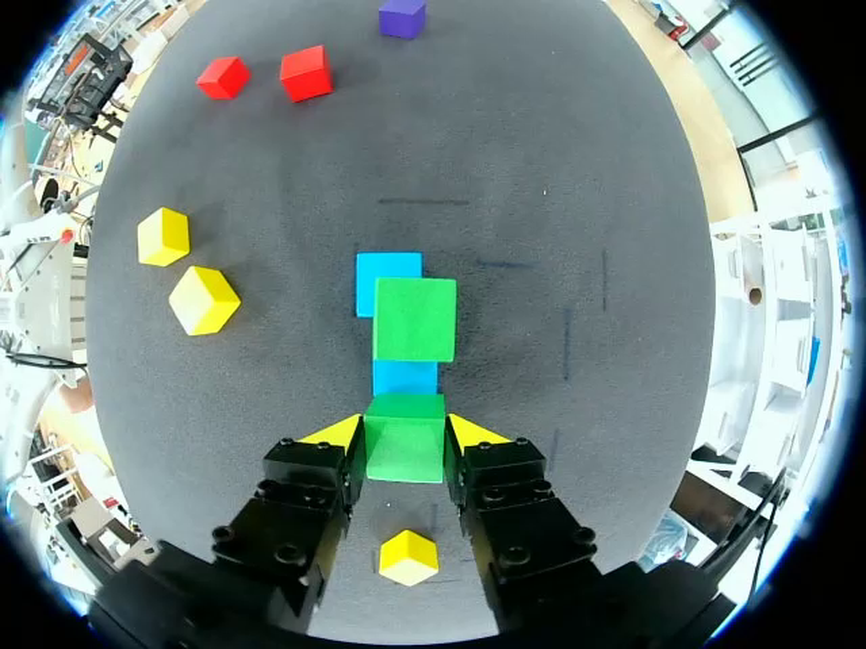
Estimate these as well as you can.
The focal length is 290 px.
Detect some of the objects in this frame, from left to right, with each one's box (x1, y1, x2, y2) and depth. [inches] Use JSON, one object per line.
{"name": "yellow cube", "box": [169, 266, 241, 335], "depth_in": 5.0}
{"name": "blue cube", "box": [356, 251, 422, 318], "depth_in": 5.1}
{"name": "blue cube", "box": [372, 361, 438, 396], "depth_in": 5.2}

